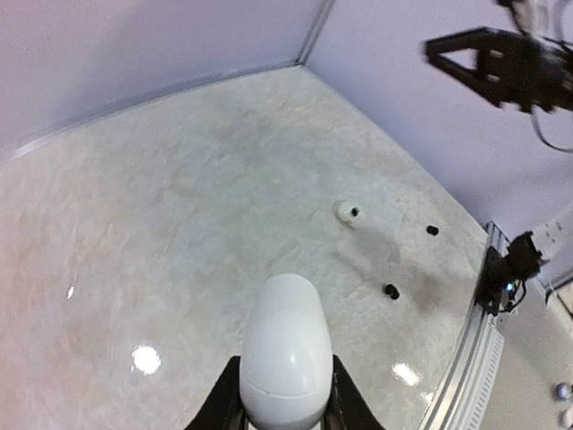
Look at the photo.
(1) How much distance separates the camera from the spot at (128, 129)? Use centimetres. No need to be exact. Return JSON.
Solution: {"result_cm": 46}
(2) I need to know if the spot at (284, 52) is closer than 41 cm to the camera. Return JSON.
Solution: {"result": false}
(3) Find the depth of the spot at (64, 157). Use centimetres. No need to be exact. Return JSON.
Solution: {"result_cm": 38}
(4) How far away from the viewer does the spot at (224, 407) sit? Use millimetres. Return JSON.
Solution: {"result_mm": 66}
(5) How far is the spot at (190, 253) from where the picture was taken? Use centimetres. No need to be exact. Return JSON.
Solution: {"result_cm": 38}
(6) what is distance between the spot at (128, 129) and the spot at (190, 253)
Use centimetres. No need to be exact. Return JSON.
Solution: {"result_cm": 25}
